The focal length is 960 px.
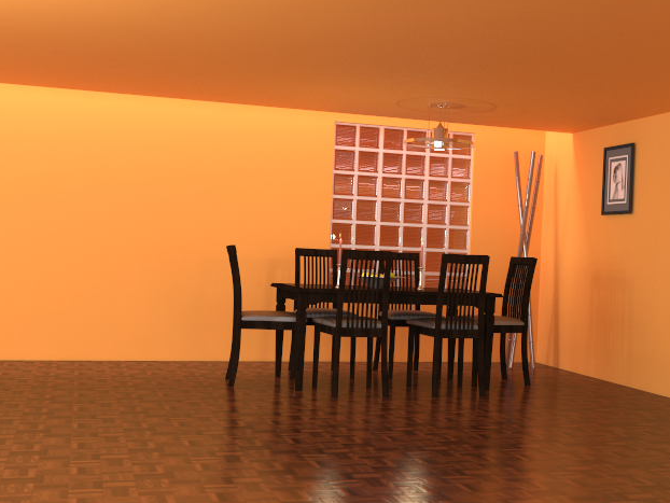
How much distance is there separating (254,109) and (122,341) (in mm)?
1821

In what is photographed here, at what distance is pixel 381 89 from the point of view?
5420 mm

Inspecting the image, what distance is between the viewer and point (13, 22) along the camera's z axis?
4198 millimetres

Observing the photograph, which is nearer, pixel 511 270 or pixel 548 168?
pixel 511 270

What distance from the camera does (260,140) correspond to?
264 inches

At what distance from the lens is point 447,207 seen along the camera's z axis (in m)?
7.06

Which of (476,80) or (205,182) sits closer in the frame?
(476,80)

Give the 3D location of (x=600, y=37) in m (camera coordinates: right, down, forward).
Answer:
(1.09, -0.88, 3.88)

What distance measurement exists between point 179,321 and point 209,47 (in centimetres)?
254

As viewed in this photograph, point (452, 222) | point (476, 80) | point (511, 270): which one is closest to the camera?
point (476, 80)

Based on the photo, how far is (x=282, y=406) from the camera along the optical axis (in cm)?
480

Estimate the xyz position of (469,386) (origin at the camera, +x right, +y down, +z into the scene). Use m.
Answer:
(0.82, 0.82, 5.78)

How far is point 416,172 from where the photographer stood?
7006mm

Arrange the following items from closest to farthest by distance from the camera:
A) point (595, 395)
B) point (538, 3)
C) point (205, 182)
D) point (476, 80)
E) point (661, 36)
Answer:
point (538, 3)
point (661, 36)
point (476, 80)
point (595, 395)
point (205, 182)

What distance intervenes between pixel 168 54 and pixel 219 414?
5.77ft

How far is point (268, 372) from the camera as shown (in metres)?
6.13

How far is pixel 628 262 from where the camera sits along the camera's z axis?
6055 millimetres

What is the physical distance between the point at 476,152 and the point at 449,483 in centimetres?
417

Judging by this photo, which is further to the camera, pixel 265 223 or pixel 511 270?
pixel 265 223

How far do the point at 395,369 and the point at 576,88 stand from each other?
2357 mm

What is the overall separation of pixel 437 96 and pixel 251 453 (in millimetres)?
2672

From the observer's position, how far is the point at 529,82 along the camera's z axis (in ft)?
16.3

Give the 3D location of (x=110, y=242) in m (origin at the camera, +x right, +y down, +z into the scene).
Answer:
(-1.49, -0.06, 6.45)
